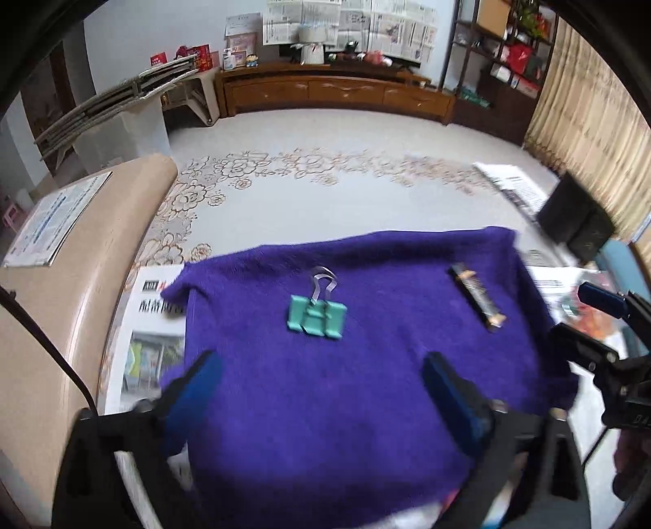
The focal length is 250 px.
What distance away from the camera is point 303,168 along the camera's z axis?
13.13 inches

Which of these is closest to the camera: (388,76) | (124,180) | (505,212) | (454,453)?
(454,453)

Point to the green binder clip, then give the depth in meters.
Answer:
[317, 317], 0.189 meters

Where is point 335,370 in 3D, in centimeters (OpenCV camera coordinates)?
(1.1, 6.5, 17.9)

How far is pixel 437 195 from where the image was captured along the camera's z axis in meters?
0.315

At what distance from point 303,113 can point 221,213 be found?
65.23 inches

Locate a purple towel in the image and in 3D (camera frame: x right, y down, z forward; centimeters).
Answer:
(365, 385), at (3.3, 7.6, 17.3)

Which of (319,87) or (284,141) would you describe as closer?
(284,141)

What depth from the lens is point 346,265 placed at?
0.221 m

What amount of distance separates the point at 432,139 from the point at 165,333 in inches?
71.40

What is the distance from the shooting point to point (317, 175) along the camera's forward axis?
0.324 meters

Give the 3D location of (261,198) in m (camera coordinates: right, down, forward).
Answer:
(-0.074, -0.105, 0.293)

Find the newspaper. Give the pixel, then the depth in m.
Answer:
(156, 325), 0.196 m

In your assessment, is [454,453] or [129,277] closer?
[454,453]

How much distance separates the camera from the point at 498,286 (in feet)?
0.733

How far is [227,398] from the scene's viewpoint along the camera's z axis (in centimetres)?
15.5

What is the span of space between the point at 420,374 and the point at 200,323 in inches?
6.78

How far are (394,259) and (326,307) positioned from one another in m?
0.086

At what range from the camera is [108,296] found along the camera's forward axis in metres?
0.192

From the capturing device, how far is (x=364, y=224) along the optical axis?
0.274m
